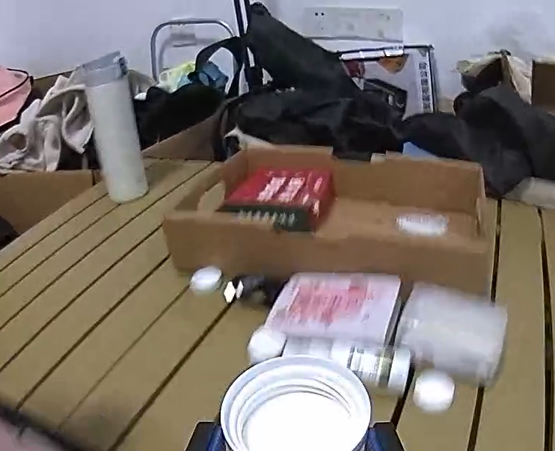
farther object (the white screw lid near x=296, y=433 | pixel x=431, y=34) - pixel x=431, y=34
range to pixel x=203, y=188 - 52.8 cm
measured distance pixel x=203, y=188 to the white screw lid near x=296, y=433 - 44.1 cm
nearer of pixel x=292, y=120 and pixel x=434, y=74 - pixel x=292, y=120
